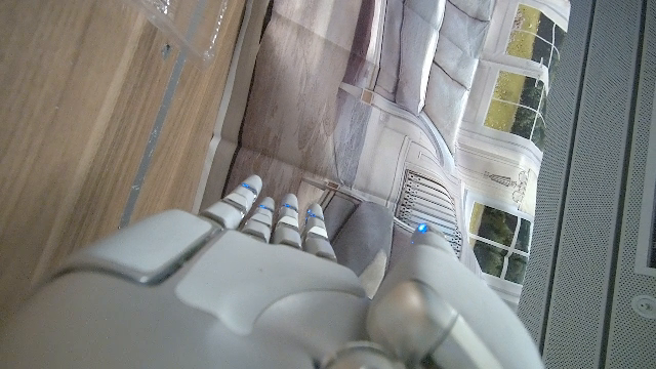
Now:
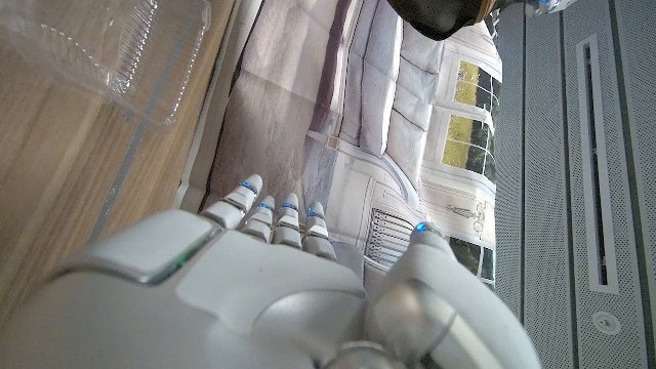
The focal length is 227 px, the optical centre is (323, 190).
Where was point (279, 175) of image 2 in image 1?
[310, 130]
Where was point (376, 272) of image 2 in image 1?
[405, 234]
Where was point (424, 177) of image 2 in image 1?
[462, 141]
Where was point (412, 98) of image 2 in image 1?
[456, 51]
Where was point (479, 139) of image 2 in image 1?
[530, 99]
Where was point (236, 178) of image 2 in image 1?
[267, 131]
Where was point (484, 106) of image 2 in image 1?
[541, 60]
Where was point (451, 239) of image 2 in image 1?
[486, 208]
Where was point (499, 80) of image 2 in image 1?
[564, 28]
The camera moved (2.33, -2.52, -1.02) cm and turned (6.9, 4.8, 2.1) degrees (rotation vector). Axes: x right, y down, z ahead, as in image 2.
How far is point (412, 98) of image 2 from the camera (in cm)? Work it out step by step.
Match in image 1: (456, 51)
Lens distortion: small, but non-square pixels can throw off triangulation
Depth ≈ 71.4 cm
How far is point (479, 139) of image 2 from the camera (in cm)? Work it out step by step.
Match in image 1: (530, 99)
Lens distortion: small, but non-square pixels can throw off triangulation
Depth ≈ 70.1 cm
